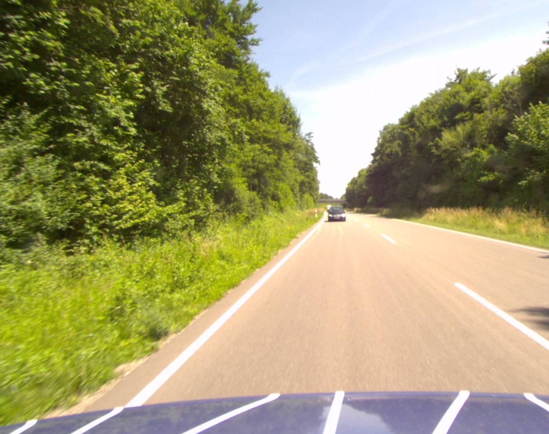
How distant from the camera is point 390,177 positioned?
244 ft

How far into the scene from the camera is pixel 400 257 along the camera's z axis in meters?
10.7

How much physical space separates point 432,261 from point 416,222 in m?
20.9

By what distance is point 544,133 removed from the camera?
17.4 metres

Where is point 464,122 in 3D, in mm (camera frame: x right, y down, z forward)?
(18565, -9098, 32858)

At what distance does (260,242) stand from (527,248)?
10161 mm

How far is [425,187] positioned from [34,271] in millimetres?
41759

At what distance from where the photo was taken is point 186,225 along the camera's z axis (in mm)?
13861

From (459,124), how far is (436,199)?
823 cm

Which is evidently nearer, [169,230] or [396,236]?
[169,230]

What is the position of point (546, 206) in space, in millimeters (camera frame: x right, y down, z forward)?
(15036, -533, 17952)

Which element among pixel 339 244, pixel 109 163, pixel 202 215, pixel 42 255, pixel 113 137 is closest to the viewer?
pixel 42 255

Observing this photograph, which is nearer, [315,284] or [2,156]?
[315,284]

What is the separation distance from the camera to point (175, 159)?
16.2 metres

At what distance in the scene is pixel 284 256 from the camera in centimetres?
1250

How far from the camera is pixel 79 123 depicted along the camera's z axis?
9599 mm

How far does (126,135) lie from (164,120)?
110 inches

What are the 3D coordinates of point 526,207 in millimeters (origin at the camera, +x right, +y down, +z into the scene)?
(15067, -559, 19548)

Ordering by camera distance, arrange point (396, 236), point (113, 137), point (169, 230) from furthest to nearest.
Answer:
point (396, 236), point (169, 230), point (113, 137)

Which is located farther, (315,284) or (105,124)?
(105,124)

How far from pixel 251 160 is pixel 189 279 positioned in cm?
1962

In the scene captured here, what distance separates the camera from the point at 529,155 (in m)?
20.3

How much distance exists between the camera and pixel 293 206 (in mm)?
49672
